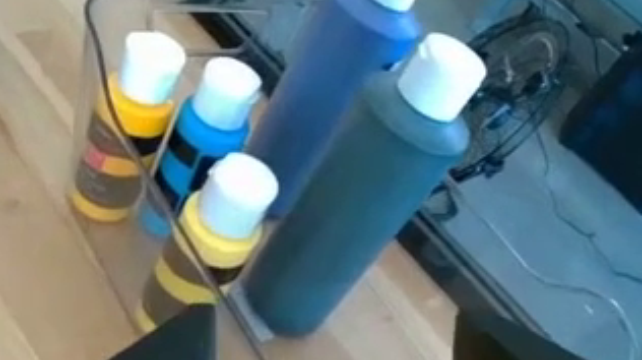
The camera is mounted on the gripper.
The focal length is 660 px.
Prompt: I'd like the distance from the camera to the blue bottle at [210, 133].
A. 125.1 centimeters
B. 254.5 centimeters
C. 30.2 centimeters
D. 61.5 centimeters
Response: C

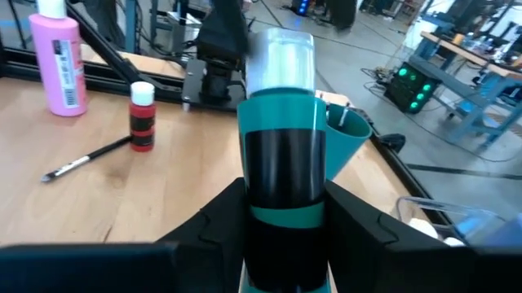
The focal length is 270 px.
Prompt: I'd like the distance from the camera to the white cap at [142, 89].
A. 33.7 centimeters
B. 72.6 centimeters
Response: A

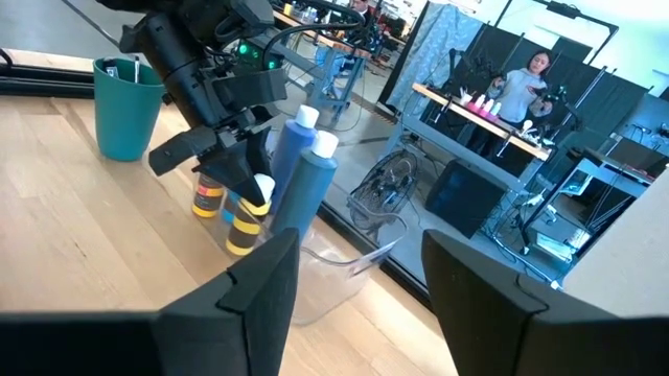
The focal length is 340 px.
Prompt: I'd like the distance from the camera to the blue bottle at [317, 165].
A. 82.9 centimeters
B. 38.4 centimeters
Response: B

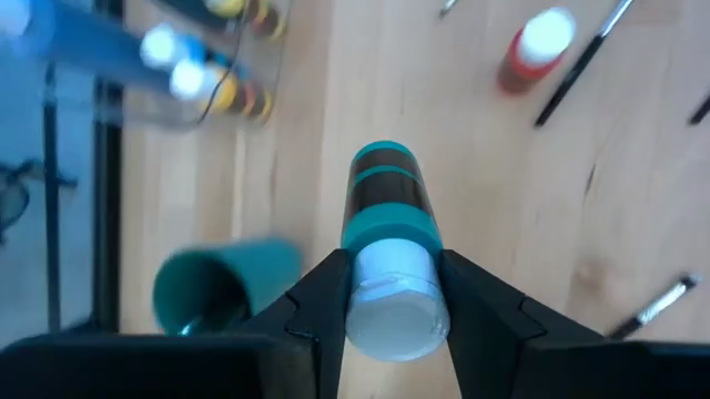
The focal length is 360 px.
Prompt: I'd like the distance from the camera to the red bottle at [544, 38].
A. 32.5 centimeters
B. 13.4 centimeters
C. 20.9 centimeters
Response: C

